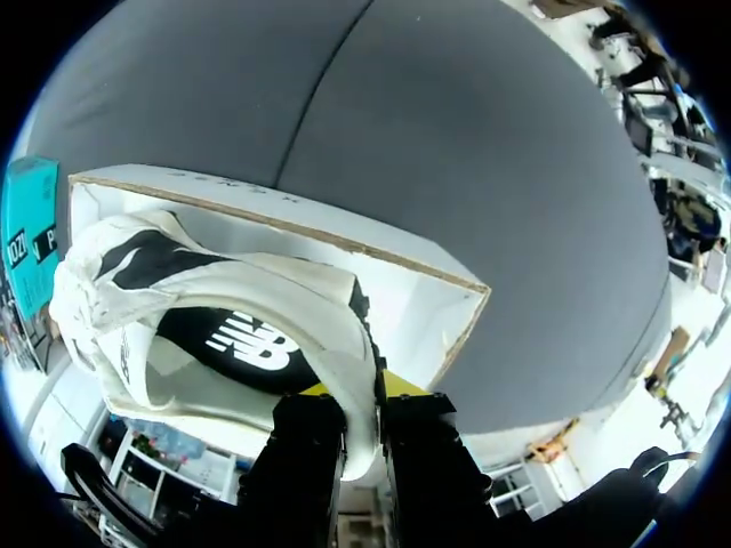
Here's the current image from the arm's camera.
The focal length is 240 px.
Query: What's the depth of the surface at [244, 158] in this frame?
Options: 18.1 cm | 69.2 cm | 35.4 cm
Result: 18.1 cm
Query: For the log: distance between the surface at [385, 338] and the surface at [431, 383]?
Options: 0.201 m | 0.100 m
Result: 0.100 m
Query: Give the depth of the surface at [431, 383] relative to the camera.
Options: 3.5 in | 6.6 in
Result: 6.6 in
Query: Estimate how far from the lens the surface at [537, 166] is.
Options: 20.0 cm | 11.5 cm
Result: 20.0 cm
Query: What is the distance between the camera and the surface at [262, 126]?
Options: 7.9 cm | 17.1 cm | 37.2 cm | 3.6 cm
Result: 17.1 cm
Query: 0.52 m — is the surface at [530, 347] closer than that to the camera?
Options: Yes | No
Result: Yes
